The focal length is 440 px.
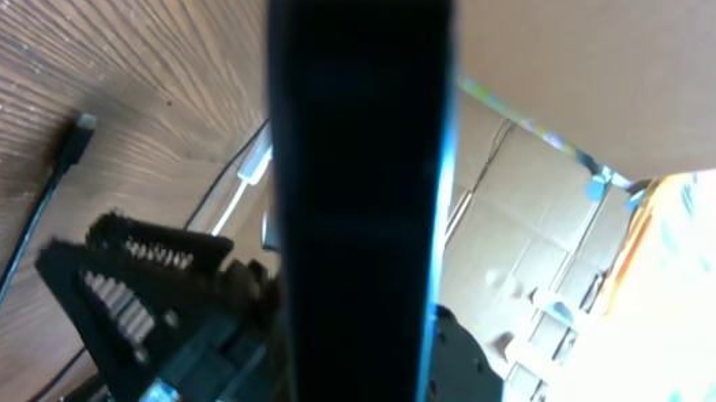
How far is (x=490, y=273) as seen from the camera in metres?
1.12

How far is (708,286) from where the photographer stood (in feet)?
3.84

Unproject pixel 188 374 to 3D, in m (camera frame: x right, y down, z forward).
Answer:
(-0.075, 0.076, 0.196)

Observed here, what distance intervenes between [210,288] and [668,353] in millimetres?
1358

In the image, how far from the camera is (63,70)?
0.19m

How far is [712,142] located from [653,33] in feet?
0.96

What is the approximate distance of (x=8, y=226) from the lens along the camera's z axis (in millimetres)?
213

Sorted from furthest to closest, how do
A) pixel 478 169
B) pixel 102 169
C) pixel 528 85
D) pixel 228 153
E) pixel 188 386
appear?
pixel 478 169, pixel 528 85, pixel 228 153, pixel 102 169, pixel 188 386

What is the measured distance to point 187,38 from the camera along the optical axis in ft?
0.91

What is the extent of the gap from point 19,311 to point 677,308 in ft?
4.57

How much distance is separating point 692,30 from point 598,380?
2.999 ft

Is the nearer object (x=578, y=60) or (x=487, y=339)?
(x=578, y=60)

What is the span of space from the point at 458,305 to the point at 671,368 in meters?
0.60

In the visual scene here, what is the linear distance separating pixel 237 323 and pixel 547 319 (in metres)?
1.10

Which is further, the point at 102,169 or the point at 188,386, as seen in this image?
the point at 102,169

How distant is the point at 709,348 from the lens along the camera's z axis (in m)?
1.18

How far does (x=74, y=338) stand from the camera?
15.21 inches

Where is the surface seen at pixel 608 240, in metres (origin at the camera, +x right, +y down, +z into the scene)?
(0.648, 0.102, 1.140)

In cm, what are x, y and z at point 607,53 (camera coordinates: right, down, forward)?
(39.5, -23.4, 69.1)

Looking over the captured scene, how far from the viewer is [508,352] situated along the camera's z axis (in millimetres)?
1124

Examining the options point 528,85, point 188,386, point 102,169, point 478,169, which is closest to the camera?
point 188,386

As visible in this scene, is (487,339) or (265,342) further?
(487,339)

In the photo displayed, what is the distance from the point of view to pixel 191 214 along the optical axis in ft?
1.74
